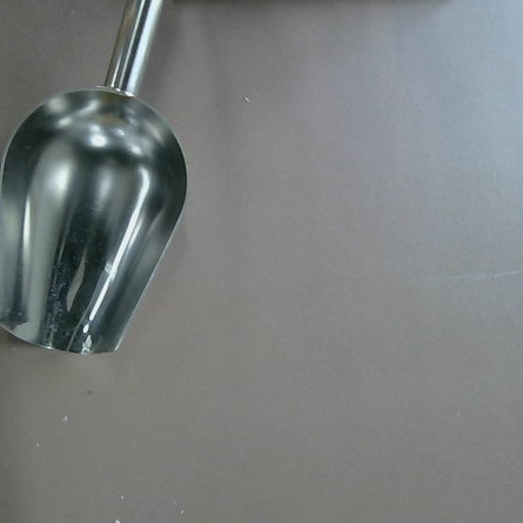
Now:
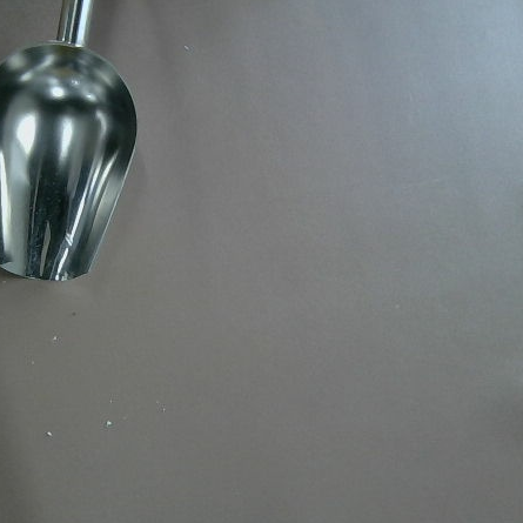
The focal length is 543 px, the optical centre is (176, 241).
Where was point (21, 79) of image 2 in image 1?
[59, 123]
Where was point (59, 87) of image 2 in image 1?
[101, 135]
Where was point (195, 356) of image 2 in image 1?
[224, 453]
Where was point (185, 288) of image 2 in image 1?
[219, 373]
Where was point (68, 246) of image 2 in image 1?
[93, 314]
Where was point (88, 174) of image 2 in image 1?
[124, 235]
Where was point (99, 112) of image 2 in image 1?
[143, 167]
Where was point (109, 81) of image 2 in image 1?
[159, 135]
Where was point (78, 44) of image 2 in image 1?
[128, 92]
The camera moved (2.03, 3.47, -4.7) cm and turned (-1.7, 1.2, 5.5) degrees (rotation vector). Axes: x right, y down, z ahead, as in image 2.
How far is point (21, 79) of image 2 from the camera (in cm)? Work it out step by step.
In image 1: (59, 123)
Lens distortion: small
With the camera's turn undone = (59, 123) rotated by (1.7, -1.2, -5.5) degrees = (35, 118)
Parallax in y = 118 - 79 = 39 px
Pixels from centre = 118 - 241 = -123 px
Depth = (focal length * move down - pixels from centre * move ahead) / parallax = (543 * 3.47 - (-123) * (-4.7)) / 39 = (1884.21 - 578.1) / 39 = 1306.11 / 39 = 33.5 cm
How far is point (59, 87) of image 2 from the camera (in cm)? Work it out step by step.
In image 1: (101, 135)
Lens distortion: small
With the camera's turn undone = (101, 135) rotated by (1.7, -1.2, -5.5) degrees = (78, 126)
Parallax in y = 126 - 87 = 39 px
Pixels from centre = 126 - 241 = -115 px
Depth = (focal length * move down - pixels from centre * move ahead) / parallax = (543 * 3.47 - (-115) * (-4.7)) / 39 = (1884.21 - 540.5) / 39 = 1343.71 / 39 = 34.5 cm
